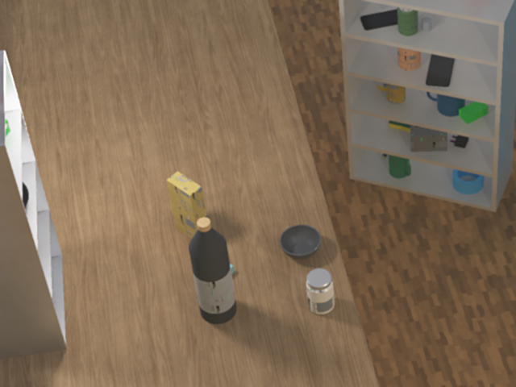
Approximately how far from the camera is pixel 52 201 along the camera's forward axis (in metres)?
3.723

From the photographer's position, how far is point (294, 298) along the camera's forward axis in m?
3.422

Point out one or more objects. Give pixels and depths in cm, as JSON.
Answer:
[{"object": "box", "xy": [185, 203], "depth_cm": 349.0}, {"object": "bottle", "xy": [212, 274], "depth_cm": 325.9}]

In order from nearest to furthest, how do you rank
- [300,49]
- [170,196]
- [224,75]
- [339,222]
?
[170,196] → [224,75] → [339,222] → [300,49]

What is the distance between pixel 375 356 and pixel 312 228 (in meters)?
1.002

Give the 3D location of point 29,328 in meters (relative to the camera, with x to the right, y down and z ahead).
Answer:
(-0.531, 0.314, 3.307)

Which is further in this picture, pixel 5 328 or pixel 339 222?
pixel 339 222

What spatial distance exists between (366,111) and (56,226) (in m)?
1.392

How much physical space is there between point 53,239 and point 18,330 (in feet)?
1.021

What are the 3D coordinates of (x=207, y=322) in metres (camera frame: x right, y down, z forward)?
(-0.120, 0.307, 3.396)

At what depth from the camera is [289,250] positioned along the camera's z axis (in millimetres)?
3522

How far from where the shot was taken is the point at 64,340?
3387 mm

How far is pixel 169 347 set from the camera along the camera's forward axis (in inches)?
131.98

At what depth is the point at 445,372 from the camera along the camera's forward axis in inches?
170.79

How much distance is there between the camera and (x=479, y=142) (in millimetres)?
4763

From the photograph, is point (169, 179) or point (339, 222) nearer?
point (169, 179)

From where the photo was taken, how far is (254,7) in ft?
13.812

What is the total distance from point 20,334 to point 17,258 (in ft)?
0.867
